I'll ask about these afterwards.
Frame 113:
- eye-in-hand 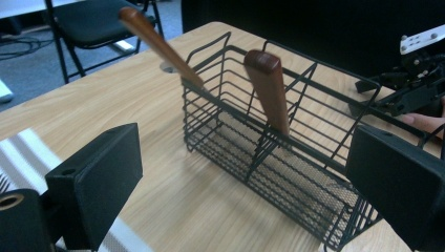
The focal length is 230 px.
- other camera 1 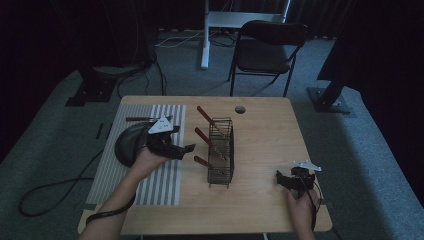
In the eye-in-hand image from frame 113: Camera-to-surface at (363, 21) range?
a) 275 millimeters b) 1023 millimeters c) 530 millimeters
b)
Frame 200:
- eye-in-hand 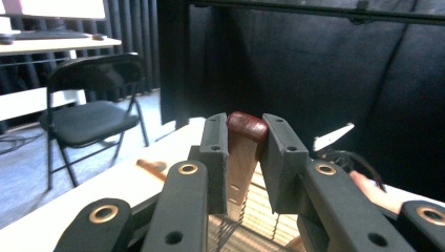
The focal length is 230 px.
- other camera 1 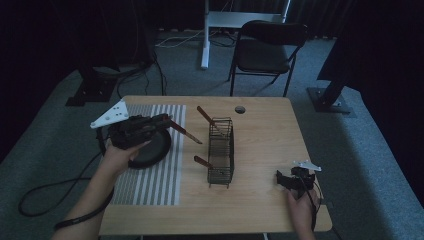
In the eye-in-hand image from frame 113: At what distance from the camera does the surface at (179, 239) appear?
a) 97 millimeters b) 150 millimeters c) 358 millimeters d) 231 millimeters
d)
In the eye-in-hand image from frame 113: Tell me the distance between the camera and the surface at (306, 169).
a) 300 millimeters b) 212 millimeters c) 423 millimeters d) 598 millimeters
a)
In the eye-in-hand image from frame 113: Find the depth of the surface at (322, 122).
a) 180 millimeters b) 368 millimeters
b)
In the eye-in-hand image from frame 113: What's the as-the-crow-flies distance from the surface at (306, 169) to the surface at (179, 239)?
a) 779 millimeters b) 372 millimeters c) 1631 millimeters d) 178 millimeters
d)
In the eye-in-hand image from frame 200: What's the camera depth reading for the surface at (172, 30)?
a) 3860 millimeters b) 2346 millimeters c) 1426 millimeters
c)
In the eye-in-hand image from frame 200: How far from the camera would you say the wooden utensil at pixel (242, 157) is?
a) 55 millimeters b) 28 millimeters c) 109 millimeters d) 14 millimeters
c)
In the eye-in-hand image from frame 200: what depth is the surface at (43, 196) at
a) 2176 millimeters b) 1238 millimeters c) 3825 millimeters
b)
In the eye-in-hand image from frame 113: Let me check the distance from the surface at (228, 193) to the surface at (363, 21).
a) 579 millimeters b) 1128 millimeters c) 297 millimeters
b)
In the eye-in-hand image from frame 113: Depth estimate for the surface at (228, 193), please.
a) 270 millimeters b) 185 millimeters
a)
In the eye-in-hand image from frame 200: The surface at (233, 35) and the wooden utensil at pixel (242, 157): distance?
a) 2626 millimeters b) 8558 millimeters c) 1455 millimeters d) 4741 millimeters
c)
